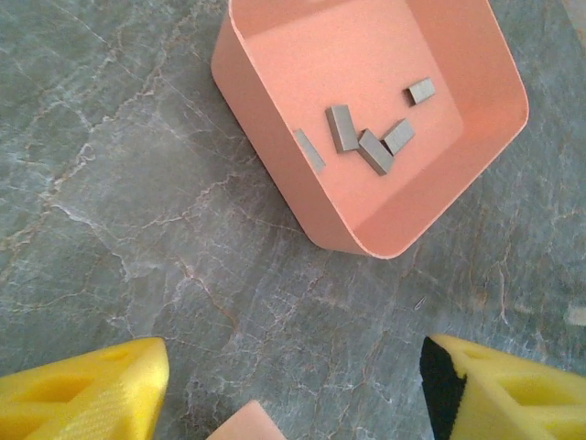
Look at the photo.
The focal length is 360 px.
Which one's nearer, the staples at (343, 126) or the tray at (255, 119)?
The tray
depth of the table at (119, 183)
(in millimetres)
Approx. 147 mm
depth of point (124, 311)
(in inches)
Approx. 6 in
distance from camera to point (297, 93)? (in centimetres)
Approx. 19 cm
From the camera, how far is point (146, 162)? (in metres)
Approx. 0.15 m
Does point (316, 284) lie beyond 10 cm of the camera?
Yes
